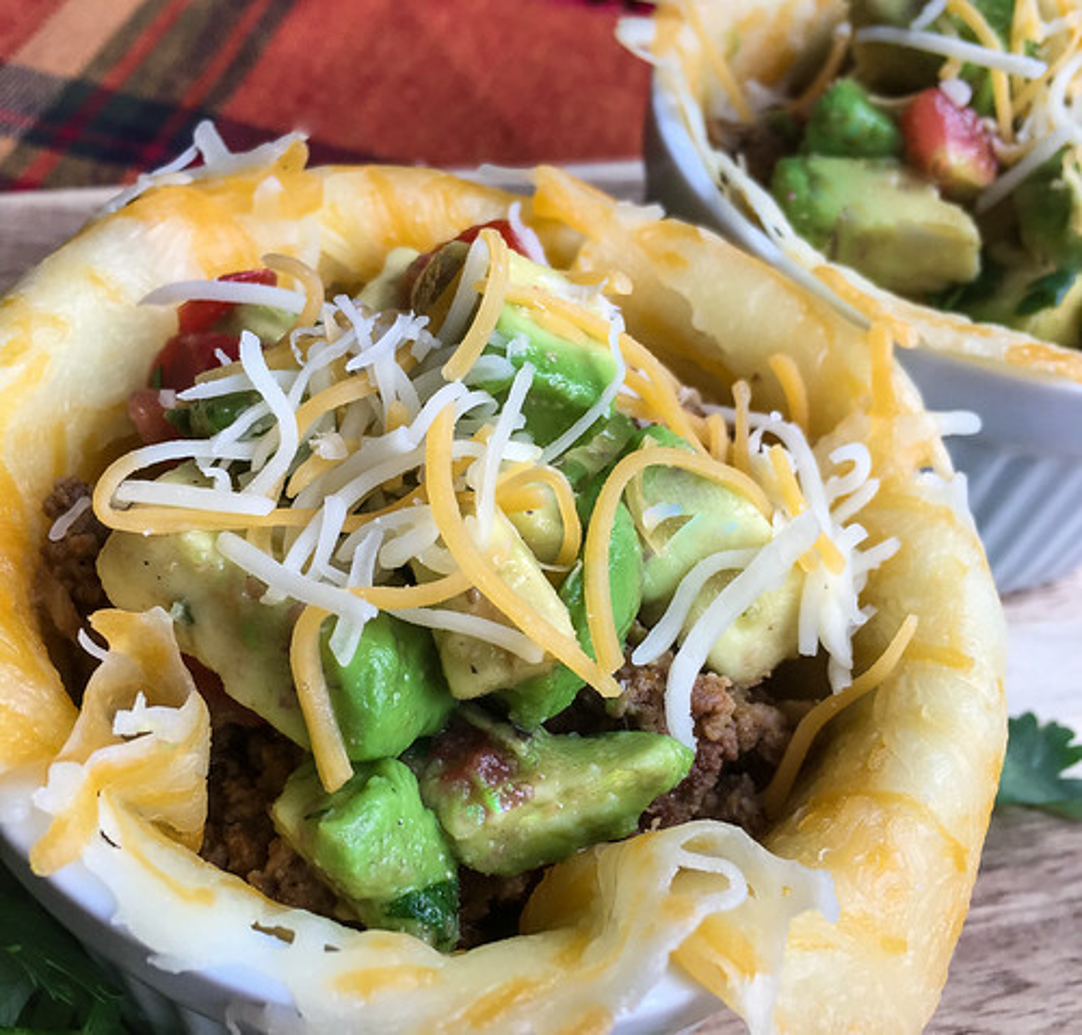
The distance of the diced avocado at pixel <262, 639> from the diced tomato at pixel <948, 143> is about twelve centimetres.
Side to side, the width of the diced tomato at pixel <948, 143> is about one centimetre.
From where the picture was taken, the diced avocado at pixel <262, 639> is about seventeen centimetres away.
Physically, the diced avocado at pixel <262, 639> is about three centimetres in length.
